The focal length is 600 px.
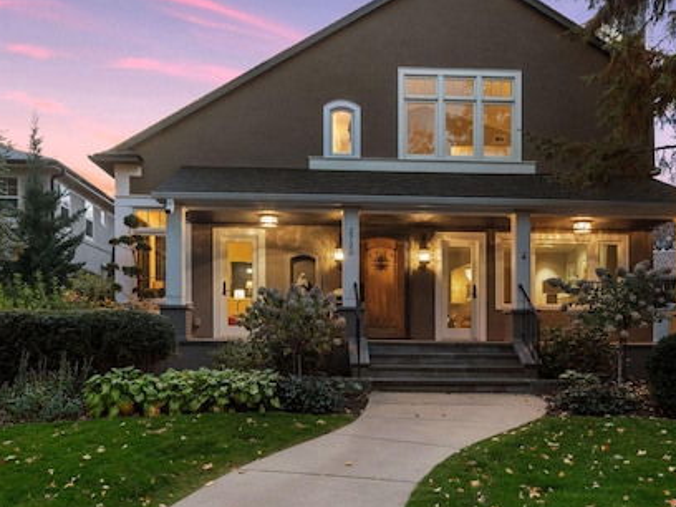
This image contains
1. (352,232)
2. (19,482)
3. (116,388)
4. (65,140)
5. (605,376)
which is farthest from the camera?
(65,140)

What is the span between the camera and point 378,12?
13.1m

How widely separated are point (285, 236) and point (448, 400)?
5550 mm

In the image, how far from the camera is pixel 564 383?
387 inches

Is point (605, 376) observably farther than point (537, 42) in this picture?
No

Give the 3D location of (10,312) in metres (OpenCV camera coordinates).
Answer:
(-4.58, 0.83, 8.44)

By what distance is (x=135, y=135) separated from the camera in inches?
508

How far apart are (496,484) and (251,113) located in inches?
392

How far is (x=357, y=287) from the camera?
36.4 ft

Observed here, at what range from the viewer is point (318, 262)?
1308 centimetres

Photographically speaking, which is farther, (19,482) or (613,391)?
(613,391)

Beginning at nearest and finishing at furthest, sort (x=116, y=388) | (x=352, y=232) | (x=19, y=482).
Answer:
(x=19, y=482)
(x=116, y=388)
(x=352, y=232)

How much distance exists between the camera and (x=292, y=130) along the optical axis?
1289 centimetres

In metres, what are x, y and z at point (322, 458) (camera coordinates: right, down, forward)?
(-0.15, 2.01, 5.86)

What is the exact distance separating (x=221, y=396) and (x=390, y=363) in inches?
148

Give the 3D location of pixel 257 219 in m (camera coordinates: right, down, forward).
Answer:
(-1.67, -0.70, 12.58)

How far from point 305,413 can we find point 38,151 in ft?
48.4

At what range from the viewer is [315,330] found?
27.2 ft

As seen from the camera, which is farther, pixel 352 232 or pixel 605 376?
pixel 352 232

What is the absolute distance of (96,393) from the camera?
291 inches

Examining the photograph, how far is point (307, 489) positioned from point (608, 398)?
4.96 metres

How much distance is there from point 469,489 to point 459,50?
34.5 feet

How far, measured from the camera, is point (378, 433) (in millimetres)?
6913
